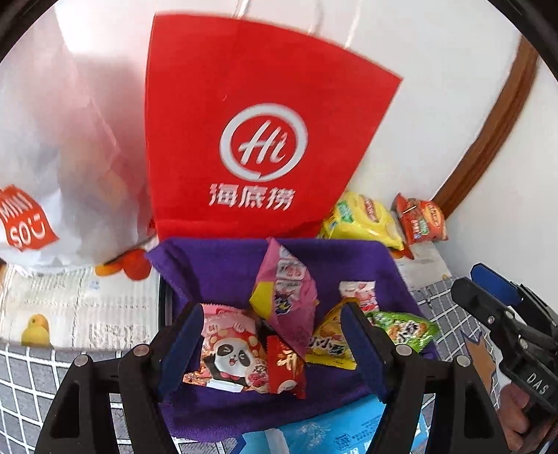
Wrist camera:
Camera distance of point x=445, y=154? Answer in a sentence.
The estimated depth of point x=445, y=154 from the camera is 17.0 inches.
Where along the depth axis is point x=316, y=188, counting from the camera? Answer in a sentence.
The distance between the camera and point x=316, y=188 comes out to 10.4 inches.
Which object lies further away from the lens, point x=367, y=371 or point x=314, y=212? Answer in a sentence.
Looking at point x=367, y=371 and point x=314, y=212, the one further back is point x=314, y=212.
